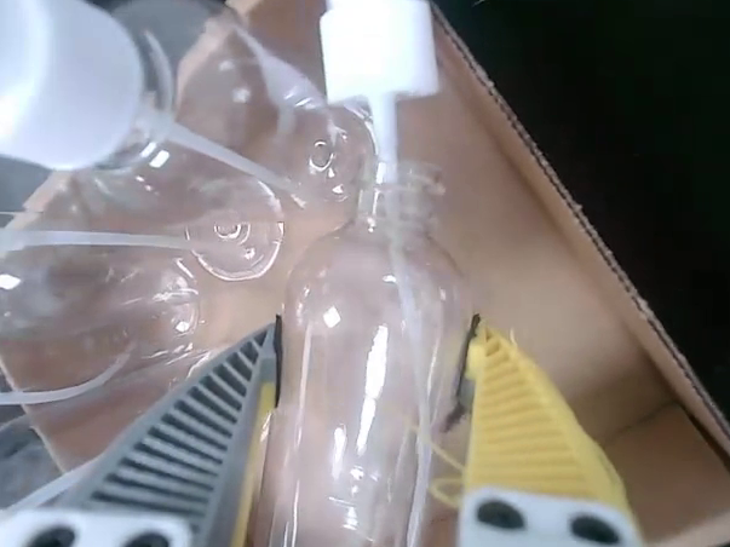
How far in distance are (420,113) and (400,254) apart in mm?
73

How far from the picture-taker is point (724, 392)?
6.00 inches

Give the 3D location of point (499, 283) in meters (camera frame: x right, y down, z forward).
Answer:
(0.040, 0.003, 0.166)

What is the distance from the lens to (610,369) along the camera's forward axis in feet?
0.53

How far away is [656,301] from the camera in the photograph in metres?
0.15

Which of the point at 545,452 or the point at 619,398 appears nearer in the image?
the point at 545,452

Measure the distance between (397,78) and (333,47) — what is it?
13 mm

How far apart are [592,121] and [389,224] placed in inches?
3.14

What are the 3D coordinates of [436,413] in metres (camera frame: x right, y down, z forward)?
(0.016, 0.031, 0.122)

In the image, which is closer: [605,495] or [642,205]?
[605,495]

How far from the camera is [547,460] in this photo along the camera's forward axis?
0.09 m

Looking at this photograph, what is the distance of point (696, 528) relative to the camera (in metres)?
0.13

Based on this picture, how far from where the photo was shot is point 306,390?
12.1 cm

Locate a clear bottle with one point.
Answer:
[363, 283]

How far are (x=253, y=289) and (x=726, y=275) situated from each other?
143 millimetres

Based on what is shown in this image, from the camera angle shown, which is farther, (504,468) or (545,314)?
(545,314)

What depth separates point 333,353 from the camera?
0.12 meters

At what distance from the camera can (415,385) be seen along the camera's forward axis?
11.8cm
